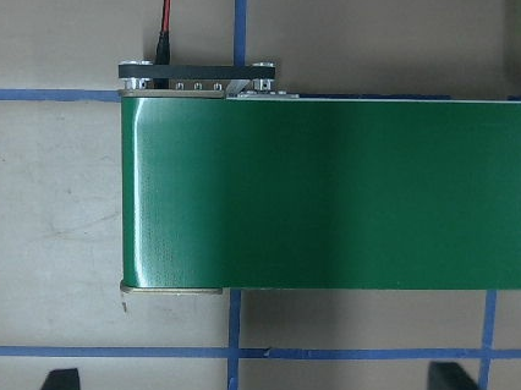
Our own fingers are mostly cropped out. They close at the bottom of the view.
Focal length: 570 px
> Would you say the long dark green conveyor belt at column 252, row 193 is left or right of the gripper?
Right for the long dark green conveyor belt at column 252, row 193.
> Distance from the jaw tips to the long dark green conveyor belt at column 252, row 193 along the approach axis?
0.28 metres.
